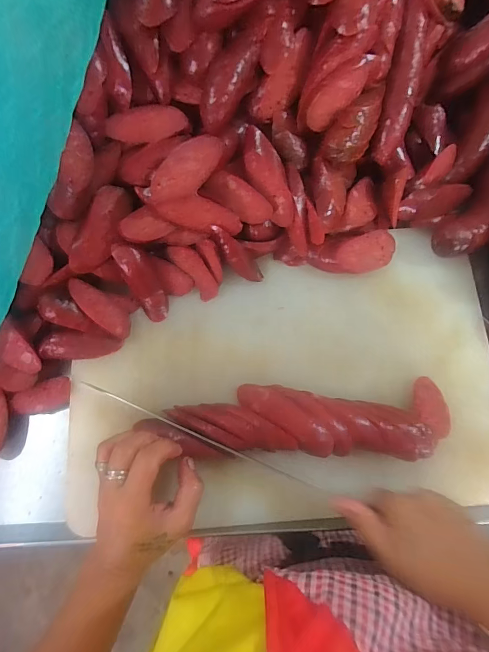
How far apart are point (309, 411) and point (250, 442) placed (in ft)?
0.201

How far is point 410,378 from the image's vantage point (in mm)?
378

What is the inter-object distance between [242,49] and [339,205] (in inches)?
6.37

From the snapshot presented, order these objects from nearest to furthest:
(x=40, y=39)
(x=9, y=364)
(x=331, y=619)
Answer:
(x=331, y=619) → (x=40, y=39) → (x=9, y=364)

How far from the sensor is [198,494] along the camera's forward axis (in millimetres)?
312

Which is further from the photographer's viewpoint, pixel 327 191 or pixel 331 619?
pixel 327 191

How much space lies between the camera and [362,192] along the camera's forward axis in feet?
1.291

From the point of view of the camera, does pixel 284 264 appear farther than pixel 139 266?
Yes

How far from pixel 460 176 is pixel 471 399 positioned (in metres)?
0.254

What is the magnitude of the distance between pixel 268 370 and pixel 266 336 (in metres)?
0.037

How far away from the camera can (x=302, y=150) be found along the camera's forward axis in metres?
0.360

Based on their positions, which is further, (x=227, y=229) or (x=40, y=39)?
(x=227, y=229)

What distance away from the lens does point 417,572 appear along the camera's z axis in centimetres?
27.3

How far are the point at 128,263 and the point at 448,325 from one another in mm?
340

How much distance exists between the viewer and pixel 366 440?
1.102ft

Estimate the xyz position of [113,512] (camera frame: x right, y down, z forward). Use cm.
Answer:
(-10.2, 14.6, 28.4)

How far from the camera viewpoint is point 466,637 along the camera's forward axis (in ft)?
0.833

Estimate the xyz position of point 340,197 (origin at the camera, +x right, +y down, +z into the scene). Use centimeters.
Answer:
(9.7, -13.0, 36.9)

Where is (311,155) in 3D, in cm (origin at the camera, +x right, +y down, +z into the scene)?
(6.8, -17.1, 36.6)

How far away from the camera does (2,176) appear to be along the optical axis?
0.955 ft

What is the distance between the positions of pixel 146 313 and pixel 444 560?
33.5 centimetres

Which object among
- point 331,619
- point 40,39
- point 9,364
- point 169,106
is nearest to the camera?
point 331,619

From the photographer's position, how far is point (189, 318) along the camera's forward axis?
39.3 cm
